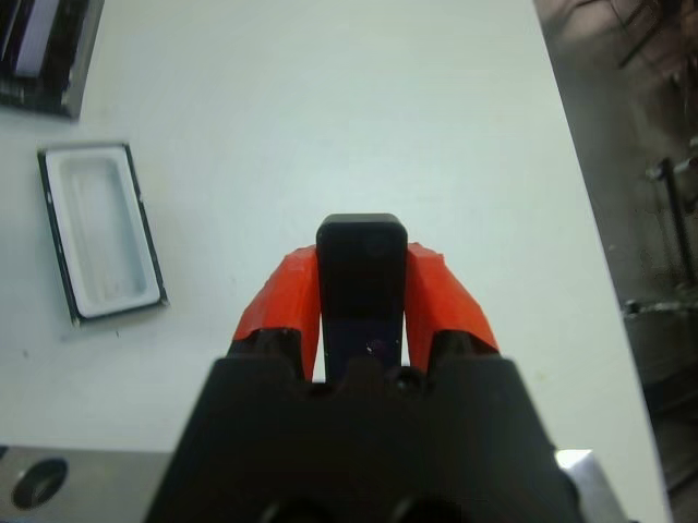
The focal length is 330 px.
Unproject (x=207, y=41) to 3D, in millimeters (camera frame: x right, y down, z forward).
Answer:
(-119, -189, 253)

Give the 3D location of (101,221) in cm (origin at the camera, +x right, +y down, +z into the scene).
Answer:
(-16.4, -3.9, 20.6)

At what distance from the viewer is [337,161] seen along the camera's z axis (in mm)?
290

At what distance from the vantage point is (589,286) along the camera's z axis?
43.2 cm

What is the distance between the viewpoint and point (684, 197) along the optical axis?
1954 mm

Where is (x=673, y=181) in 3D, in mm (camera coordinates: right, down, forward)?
(1911, -614, 1937)

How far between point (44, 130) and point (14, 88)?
1.11 inches

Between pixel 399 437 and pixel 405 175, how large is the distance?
1.000 ft

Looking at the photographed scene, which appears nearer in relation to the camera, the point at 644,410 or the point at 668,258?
the point at 644,410

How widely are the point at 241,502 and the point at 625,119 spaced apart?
98.80 inches

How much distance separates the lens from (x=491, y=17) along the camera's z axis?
0.422m

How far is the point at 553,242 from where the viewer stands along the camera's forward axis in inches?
16.22

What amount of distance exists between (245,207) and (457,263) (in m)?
0.210

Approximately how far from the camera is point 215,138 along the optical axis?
246mm

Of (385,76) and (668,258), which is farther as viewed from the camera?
(668,258)

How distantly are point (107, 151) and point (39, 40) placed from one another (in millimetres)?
75

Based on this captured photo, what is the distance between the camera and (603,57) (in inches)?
71.16

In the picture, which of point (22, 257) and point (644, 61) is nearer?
point (22, 257)

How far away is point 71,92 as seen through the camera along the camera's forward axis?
0.191 meters

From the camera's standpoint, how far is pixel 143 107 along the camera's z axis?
0.743 ft

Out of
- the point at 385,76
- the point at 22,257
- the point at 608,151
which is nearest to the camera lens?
the point at 22,257

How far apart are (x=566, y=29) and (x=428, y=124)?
203.3cm

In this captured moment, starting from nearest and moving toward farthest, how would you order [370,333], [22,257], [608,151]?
[370,333] → [22,257] → [608,151]
